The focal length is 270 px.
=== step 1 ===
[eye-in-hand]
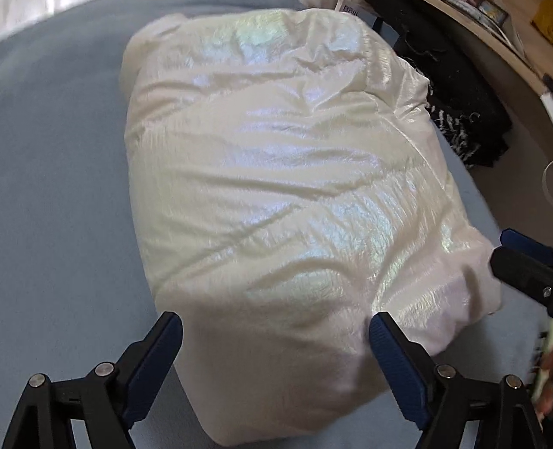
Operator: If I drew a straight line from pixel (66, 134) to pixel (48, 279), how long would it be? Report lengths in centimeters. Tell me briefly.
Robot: Roughly 21.0 cm.
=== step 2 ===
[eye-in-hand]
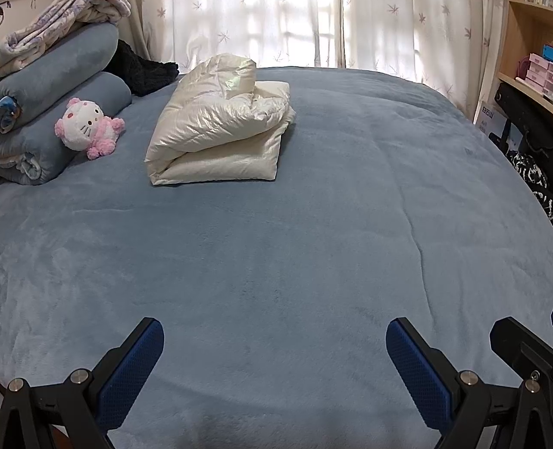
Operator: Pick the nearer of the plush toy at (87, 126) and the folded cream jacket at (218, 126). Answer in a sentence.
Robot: The folded cream jacket is nearer the lens.
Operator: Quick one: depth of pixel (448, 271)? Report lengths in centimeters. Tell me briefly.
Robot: About 37.2 cm from the camera.
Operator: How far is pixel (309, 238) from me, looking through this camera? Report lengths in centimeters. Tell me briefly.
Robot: Depth: 42.7 cm.
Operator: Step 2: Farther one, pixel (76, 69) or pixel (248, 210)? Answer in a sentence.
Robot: It would be pixel (76, 69).
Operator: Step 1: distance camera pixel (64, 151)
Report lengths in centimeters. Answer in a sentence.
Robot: The camera is 26.9 cm from pixel (64, 151).
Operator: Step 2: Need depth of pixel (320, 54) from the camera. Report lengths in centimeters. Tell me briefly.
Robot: Estimated at 121.0 cm.
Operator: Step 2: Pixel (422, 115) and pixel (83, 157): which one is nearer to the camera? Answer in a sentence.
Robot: It looks like pixel (83, 157) is nearer.
